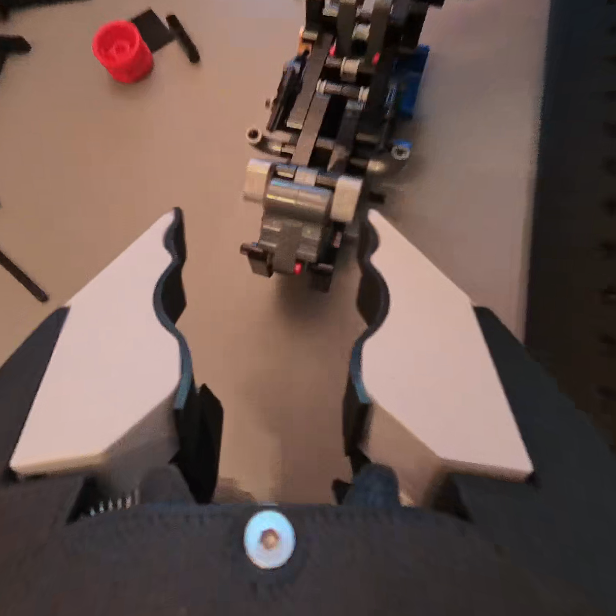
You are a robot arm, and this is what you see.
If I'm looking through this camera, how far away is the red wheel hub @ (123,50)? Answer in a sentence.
The red wheel hub @ (123,50) has a depth from the camera of 0.227 m.
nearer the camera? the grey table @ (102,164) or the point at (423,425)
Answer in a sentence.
Of the grey table @ (102,164) and the point at (423,425), the shallower in depth is the point at (423,425).
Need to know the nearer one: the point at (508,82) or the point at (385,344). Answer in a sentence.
In this photo, of the point at (508,82) and the point at (385,344), the one closer to the camera is the point at (385,344).
